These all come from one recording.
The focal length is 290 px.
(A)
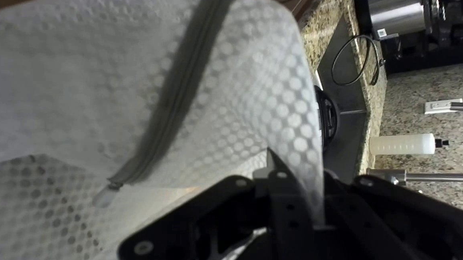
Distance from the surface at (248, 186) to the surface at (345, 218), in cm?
4.1 cm
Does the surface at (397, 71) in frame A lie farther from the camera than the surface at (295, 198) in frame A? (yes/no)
yes
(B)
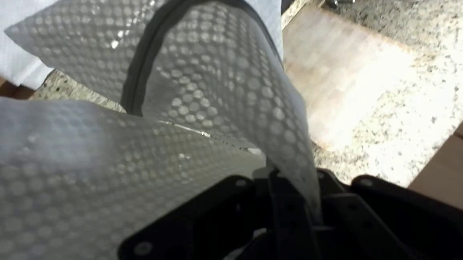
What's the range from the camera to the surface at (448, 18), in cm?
89.2 cm
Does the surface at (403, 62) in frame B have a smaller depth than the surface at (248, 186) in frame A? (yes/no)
no
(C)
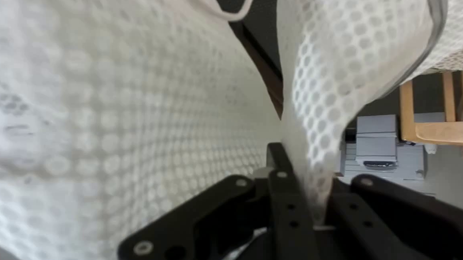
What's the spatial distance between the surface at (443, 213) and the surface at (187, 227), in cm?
8.7 cm
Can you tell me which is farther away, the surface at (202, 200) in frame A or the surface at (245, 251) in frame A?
the surface at (202, 200) in frame A
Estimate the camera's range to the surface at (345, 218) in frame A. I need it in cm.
9.2 cm
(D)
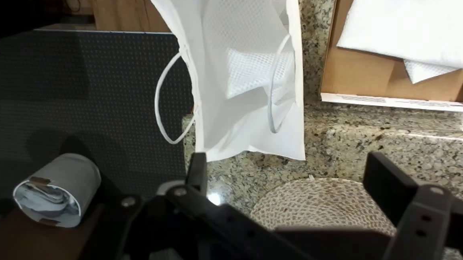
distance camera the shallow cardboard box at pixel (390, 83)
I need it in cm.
63.9 cm
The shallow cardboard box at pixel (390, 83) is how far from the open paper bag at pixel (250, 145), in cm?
40.9 cm
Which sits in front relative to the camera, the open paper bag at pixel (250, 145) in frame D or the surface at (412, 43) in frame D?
the open paper bag at pixel (250, 145) in frame D
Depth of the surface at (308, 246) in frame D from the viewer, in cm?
8.8 cm
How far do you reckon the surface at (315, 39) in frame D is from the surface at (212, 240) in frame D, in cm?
59.6 cm
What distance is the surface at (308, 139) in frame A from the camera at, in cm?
12.2 cm
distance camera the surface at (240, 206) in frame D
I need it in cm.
72.8 cm
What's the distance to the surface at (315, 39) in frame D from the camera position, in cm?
61.3 cm
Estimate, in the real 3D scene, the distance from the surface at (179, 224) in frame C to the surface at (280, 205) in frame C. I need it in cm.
3.4 cm
